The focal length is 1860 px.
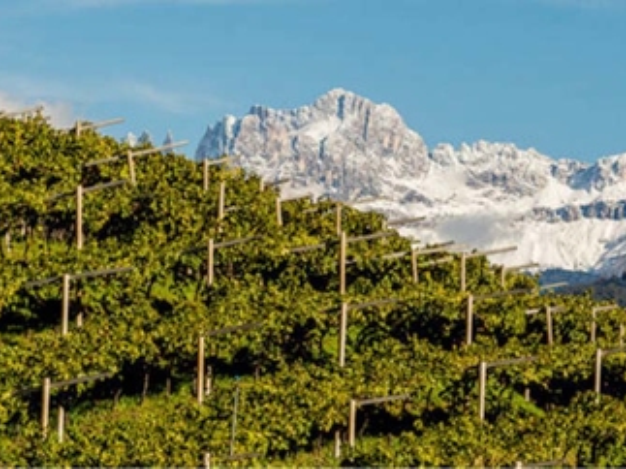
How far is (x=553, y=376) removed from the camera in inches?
2332

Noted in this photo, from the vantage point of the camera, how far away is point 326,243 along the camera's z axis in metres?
63.6

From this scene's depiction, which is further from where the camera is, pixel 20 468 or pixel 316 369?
pixel 316 369

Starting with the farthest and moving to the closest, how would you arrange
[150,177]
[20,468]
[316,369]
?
[150,177]
[316,369]
[20,468]

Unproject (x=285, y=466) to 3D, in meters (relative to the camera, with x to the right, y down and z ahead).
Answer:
(-0.69, 5.93, 47.58)

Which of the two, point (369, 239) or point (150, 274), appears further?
point (369, 239)

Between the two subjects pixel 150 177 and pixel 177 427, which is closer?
pixel 177 427

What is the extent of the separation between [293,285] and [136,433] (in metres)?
15.6

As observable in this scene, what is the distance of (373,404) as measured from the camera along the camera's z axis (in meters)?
53.1

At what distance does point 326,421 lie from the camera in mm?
50254

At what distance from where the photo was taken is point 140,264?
185 feet

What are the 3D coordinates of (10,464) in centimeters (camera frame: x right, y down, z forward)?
(-733, 557, 4544)

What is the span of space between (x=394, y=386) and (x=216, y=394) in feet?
18.1

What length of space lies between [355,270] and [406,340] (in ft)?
15.8

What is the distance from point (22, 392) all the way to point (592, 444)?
54.0 ft

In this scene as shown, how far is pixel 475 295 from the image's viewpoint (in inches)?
2495

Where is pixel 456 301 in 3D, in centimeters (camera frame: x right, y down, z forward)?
(472, 220, 6094)

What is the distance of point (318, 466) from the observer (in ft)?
160

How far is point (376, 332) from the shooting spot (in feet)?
194

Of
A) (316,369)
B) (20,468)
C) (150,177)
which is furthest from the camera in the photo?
(150,177)

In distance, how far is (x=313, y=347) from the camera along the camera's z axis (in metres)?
57.7

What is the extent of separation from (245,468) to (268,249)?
15.8 meters

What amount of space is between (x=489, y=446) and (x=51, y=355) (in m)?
12.0
